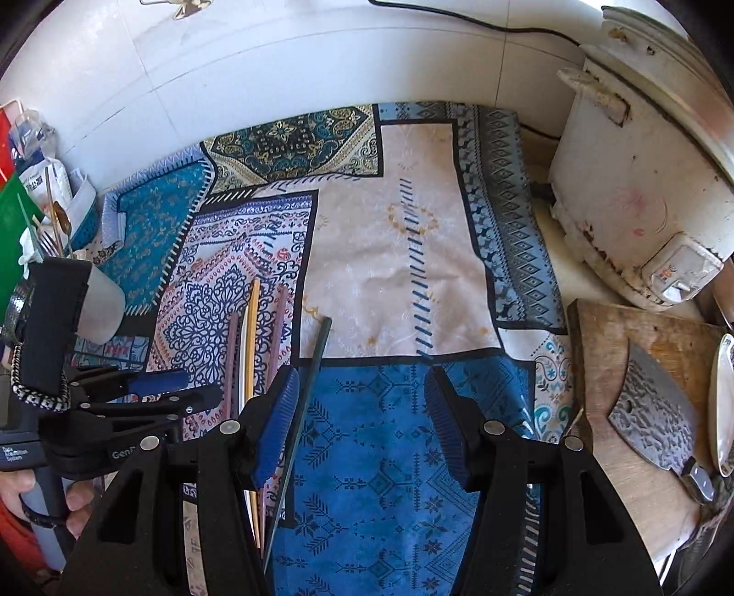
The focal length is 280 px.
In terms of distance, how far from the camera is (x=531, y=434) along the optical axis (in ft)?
0.512

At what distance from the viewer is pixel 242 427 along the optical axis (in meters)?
0.077

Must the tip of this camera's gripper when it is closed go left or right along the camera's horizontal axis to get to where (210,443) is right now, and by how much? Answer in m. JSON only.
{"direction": "left", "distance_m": 0.045}

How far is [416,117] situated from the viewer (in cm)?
28.4

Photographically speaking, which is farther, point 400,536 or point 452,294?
point 452,294

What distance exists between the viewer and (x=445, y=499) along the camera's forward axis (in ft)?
0.525

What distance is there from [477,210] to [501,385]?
7.39 inches

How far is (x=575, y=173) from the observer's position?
0.193 meters

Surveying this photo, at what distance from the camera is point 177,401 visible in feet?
0.463

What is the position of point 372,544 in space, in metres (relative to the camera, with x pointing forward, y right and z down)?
(0.149, 0.010, 0.174)

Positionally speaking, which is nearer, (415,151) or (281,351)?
(281,351)

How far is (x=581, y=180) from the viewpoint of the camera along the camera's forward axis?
0.186 m

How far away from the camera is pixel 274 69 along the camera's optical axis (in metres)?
0.235

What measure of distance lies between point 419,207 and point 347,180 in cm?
8.8

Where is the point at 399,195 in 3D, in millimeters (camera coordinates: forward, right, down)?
(292, 45, -117)

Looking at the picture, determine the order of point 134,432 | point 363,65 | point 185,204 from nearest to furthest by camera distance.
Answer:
point 134,432
point 363,65
point 185,204

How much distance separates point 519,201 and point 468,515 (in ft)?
1.026

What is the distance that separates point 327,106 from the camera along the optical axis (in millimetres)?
285

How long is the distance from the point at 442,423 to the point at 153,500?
9.6 centimetres

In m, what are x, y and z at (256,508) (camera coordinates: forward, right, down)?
(0.163, -0.078, 0.157)

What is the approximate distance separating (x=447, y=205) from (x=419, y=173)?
0.059 meters

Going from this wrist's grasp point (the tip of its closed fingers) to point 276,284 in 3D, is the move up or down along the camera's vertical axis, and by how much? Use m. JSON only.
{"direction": "up", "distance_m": 0.054}

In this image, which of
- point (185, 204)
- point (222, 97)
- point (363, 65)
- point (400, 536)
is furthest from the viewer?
point (185, 204)

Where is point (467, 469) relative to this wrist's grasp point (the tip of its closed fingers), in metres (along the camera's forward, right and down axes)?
(-0.063, 0.030, 0.011)

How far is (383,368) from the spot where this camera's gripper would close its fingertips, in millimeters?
83

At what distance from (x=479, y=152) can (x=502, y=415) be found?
0.888ft

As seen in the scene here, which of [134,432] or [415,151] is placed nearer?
[134,432]
